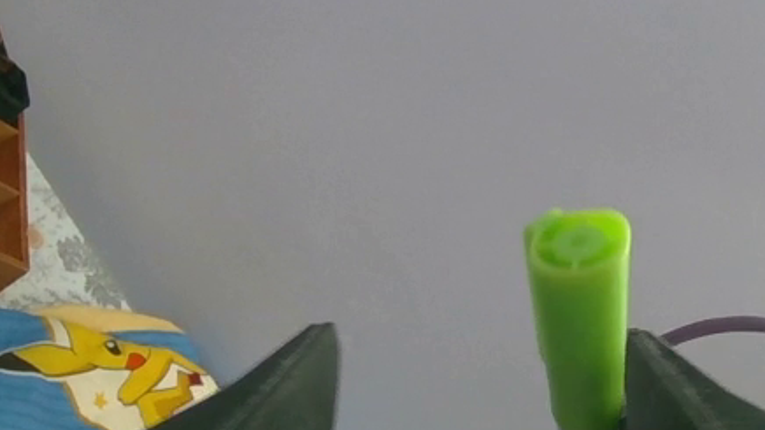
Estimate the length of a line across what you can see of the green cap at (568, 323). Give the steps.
Real span ≈ 1.2 cm
Opposite edges: (536, 323), (625, 323)
Span in the image = 625 - 536 = 89 px
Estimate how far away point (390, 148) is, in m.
0.826
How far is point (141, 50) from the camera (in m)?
0.837
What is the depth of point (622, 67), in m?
0.787
